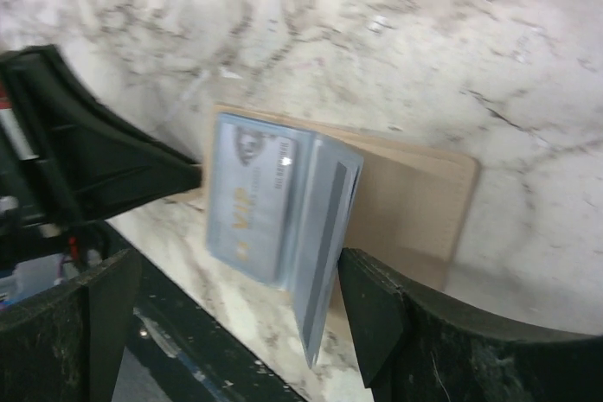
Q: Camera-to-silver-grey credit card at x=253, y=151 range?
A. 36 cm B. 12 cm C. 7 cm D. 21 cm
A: D
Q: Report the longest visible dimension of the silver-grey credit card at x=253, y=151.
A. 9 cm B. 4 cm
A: A
